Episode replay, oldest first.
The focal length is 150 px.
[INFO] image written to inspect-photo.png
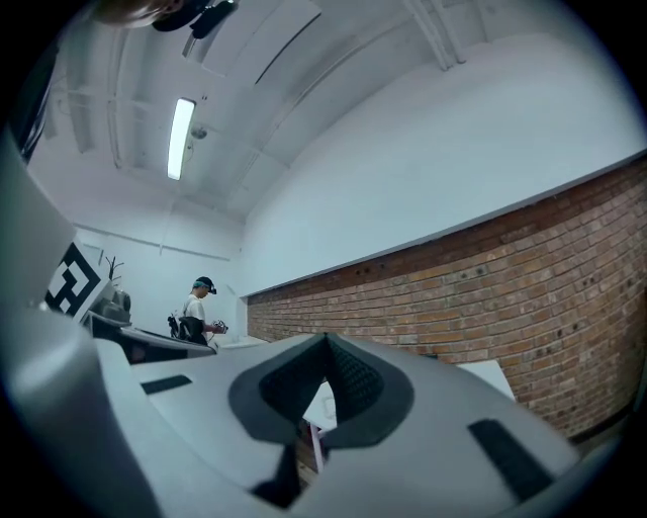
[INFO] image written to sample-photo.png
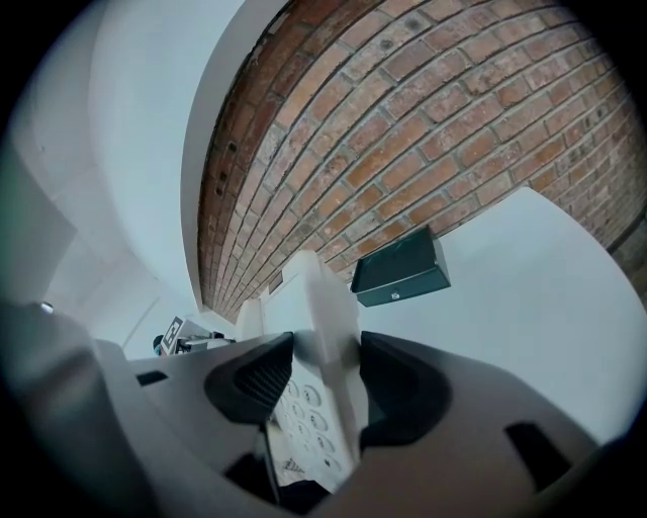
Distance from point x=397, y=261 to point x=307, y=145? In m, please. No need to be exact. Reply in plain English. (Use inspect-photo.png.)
As the crow flies, point x=307, y=145 to point x=397, y=261 is 1.9 m.
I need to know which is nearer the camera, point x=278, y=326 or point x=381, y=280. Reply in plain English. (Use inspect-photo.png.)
Of point x=278, y=326 and point x=381, y=280, the one in front from the camera's view is point x=381, y=280.
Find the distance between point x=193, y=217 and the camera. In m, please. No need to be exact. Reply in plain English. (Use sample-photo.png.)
The distance between the lens and point x=193, y=217 is 0.5 m.
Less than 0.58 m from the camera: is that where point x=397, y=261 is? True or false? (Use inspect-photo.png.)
false
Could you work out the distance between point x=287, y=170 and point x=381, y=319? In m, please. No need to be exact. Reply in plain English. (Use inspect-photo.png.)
A string stretched from point x=287, y=170 to point x=381, y=319 would measure 2.3 m.
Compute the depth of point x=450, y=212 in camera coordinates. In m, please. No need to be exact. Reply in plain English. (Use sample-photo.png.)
The z-distance from the camera to point x=450, y=212 is 0.3 m.
